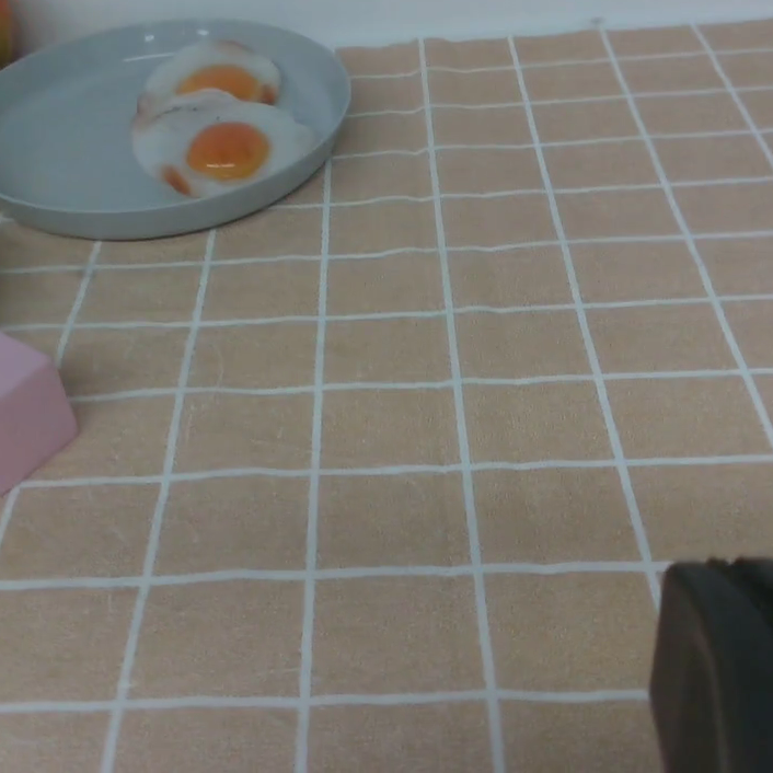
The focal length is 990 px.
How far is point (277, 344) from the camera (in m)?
0.365
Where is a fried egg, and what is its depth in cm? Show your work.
Position in the image: (211, 141)
Edge pixels: (141, 164), (289, 114)
Span in the image = √((289 - 141)² + (164 - 114)²) = 156 px
Real span ≈ 7.3 cm
Depth = focal length × real span / span in the image = 990 × 7.3 / 156 = 46.3 cm
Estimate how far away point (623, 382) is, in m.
0.337
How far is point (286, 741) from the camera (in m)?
0.250
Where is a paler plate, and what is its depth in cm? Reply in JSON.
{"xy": [36, 139], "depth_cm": 48.4}
